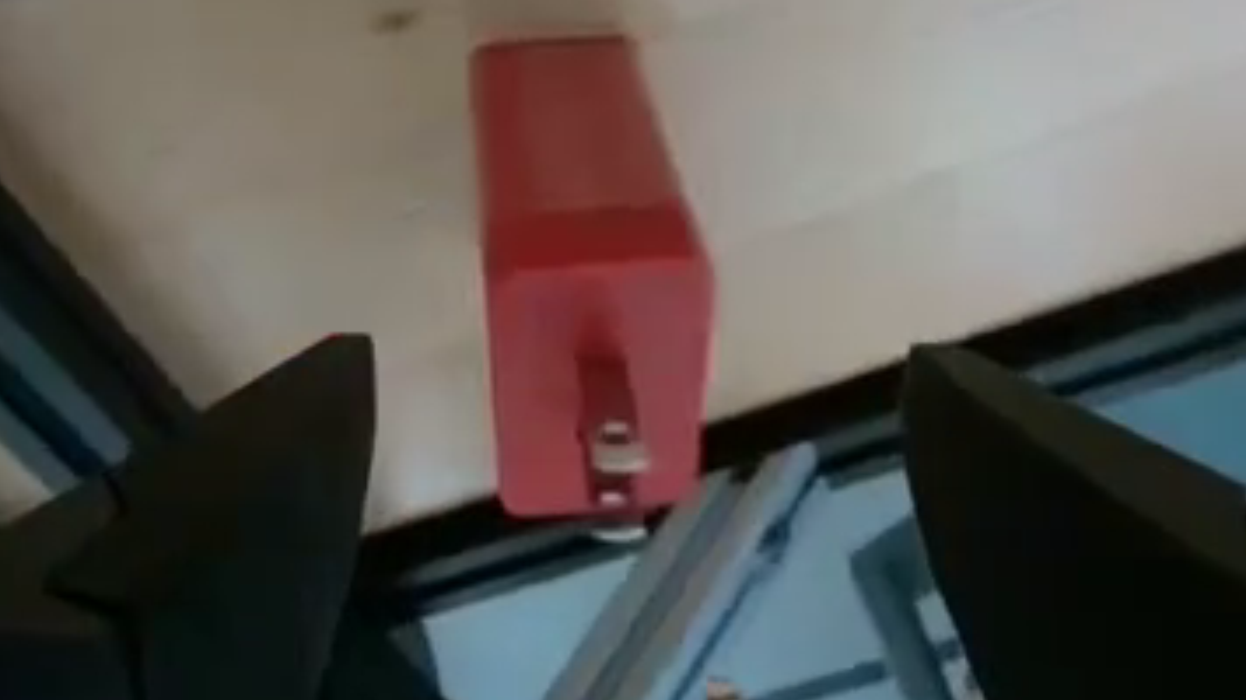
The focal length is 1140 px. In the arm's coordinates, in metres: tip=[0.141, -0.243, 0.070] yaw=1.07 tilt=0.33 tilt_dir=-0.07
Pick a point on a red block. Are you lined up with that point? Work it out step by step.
Red block: at (593, 250)
Going straight down, the gripper lands at: (570, 167)
Gap right in the picture: about 0.001 m
Gap up in the picture: about -0.005 m
Picture right, in the arm's axes = (cos(yaw), sin(yaw)) = (cos(1.07), sin(1.07)) = (0.480, 0.877)
Picture up, in the arm's axes = (-sin(yaw), cos(yaw)) = (-0.877, 0.480)
Move = gap right * picture right + gap up * picture up = 0.001 * (0.480, 0.877) + (-0.005) * (-0.877, 0.480) = (0.005, -0.002) m
New position = tip + move = (0.141, -0.243) + (0.005, -0.002) = (0.146, -0.245) m
Distance to move = sqrt(0.005^2 + (-0.002)^2) = 0.005 m
Lined up (within 0.02 m)? 0.005 < 0.02, so yes
